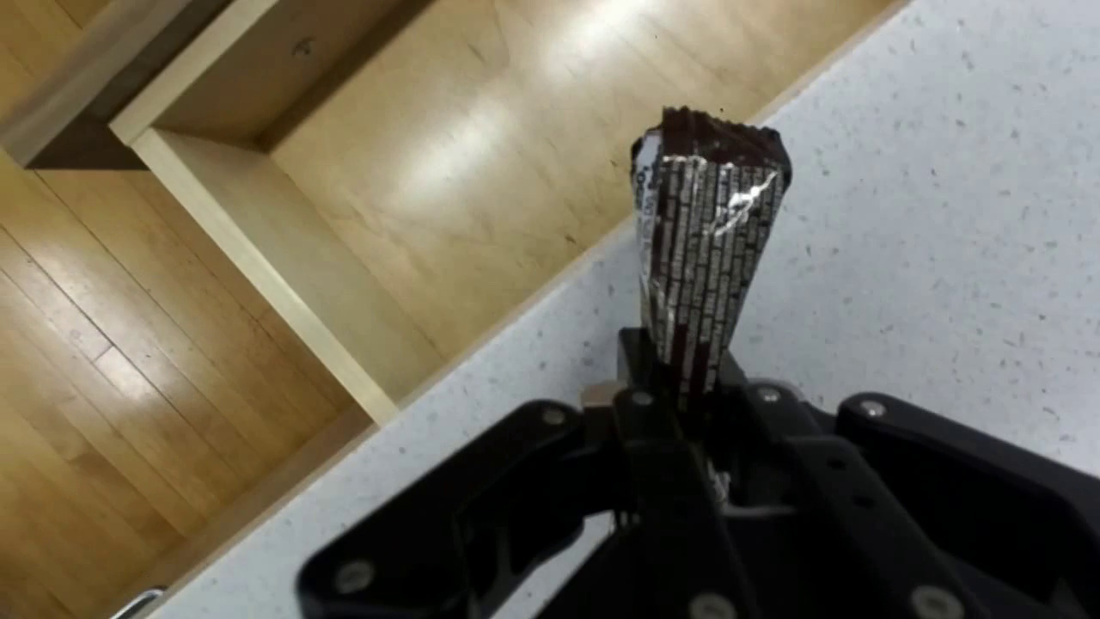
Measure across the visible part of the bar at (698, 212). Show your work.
Actual size ≈ 5.3 cm
Edges: (659, 361), (723, 120)
Size in pixels = sqrt((723 - 659)^2 + (361 - 120)^2) = 249 px
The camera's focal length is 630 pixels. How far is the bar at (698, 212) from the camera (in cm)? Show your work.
Distance from the camera = focal length * actual size / size in pixels = 630 * 5.3 / 249 = 13.4 cm
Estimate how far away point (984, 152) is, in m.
0.199
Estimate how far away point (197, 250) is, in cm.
109.2
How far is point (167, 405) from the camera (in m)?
1.150
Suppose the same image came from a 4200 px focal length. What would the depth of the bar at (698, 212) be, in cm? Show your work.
Distance from the camera = focal length * actual size / size in pixels = 4200 * 5.3 / 249 = 89.4 cm
